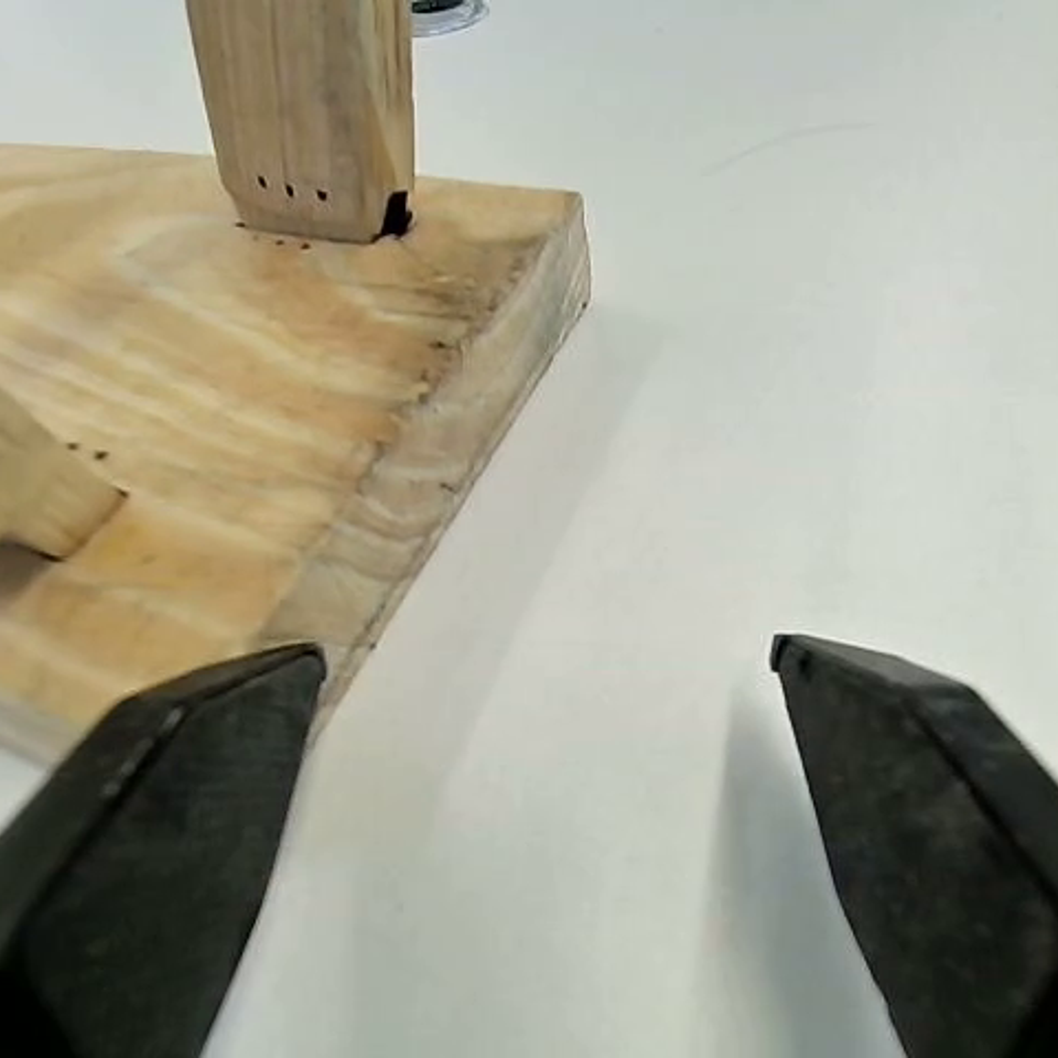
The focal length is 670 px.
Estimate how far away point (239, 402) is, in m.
0.132
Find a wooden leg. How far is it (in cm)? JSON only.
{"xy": [307, 78], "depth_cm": 14.0}
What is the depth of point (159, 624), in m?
0.103
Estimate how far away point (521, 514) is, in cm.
14.2
